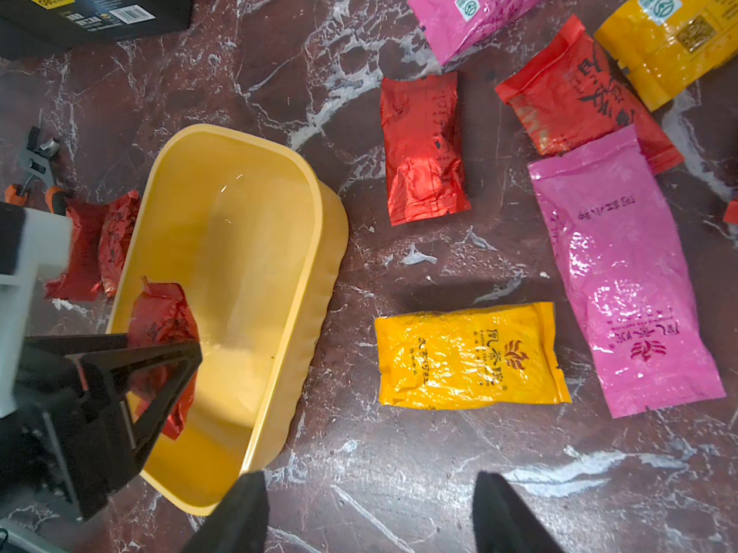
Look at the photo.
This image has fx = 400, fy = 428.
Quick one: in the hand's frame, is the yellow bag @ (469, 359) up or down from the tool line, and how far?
The TCP, moving up or down in the tool frame to center on the yellow bag @ (469, 359), needs to go 6.2 centimetres down.
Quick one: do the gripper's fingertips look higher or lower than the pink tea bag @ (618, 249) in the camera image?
The gripper's fingertips are lower in the camera image.
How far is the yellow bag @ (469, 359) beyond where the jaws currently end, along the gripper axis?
Still 12.4 centimetres.
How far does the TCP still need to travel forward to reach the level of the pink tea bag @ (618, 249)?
12.4 centimetres in the pointing direction.
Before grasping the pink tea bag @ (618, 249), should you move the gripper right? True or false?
True
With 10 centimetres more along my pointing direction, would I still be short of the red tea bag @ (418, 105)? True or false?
True
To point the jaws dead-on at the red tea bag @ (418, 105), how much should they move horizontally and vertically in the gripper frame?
The sideways and vertical offset from the gripper's axis to the red tea bag @ (418, 105) is 3.3 centimetres to the right and 5.9 centimetres up.
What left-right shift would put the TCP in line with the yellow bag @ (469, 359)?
It's 5.9 centimetres to the right.
